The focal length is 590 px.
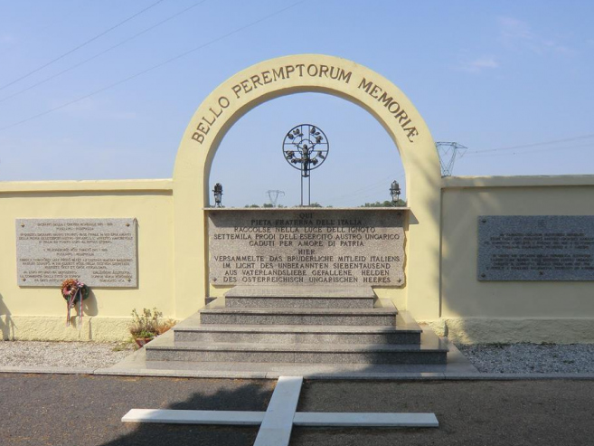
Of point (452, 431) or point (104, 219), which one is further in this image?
point (104, 219)

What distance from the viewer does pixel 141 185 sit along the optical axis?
9.03 metres

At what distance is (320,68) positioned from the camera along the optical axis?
8909mm

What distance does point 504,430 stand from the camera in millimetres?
4877

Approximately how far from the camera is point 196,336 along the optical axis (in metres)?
7.47

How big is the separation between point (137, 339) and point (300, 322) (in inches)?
98.0

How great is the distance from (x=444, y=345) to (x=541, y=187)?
9.38ft

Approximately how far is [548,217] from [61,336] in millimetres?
7569

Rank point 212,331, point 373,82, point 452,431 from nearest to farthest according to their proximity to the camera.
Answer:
1. point 452,431
2. point 212,331
3. point 373,82

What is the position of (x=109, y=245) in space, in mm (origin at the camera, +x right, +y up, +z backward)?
(-2889, -352, -9117)

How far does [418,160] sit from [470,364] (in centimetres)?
311

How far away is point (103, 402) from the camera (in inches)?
227

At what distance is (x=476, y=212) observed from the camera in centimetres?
860

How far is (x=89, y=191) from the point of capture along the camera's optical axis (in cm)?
911

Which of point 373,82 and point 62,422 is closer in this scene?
point 62,422

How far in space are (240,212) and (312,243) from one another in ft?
3.95

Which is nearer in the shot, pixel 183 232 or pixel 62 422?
pixel 62 422

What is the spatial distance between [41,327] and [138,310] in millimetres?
1573

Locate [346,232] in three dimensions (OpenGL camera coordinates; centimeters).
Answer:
(76, -14, -896)

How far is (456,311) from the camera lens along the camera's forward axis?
340 inches

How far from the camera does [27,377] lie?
265 inches

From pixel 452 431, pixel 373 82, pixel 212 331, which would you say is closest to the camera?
pixel 452 431

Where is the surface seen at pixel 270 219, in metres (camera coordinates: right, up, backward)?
(-0.40, 0.05, -9.05)
